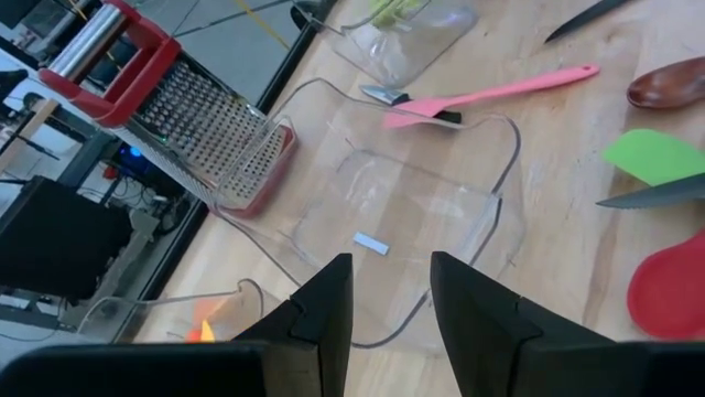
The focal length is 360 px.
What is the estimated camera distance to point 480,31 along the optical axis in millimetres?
423

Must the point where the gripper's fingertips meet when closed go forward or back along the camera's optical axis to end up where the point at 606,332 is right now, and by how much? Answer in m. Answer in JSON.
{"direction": "forward", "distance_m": 0.115}

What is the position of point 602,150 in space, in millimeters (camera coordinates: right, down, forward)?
(196, -41, 281)

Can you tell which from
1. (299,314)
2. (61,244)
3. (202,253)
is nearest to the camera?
(299,314)

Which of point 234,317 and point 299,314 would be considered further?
point 234,317

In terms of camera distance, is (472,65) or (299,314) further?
(472,65)

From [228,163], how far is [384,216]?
20.5 centimetres

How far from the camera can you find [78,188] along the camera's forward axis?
2.467 m

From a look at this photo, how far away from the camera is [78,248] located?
2263 mm

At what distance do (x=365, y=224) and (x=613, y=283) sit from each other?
0.214m

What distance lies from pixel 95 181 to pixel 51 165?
1.056ft

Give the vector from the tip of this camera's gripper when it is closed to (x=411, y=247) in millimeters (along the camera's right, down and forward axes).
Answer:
(42, 23, 221)

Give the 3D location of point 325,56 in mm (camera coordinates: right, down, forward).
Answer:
(-49, -240, 587)

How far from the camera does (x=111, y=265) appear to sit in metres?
2.418

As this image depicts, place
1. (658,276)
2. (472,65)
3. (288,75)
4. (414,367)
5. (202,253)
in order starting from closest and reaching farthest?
(658,276), (414,367), (472,65), (202,253), (288,75)

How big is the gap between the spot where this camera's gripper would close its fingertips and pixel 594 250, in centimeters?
21.3

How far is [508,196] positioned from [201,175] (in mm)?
332

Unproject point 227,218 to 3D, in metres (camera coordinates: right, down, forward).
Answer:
(-0.178, 0.023, 0.496)

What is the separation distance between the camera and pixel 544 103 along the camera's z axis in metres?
0.330

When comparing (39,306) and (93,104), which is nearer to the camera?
(93,104)

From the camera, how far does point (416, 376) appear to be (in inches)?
10.70

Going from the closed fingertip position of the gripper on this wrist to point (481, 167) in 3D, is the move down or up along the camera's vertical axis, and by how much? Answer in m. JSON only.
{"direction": "up", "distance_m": 0.052}

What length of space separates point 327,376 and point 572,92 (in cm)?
35.0

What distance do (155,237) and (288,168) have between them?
8.057 feet

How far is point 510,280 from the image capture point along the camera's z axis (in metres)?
0.271

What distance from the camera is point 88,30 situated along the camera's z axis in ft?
1.132

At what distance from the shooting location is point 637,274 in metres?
0.221
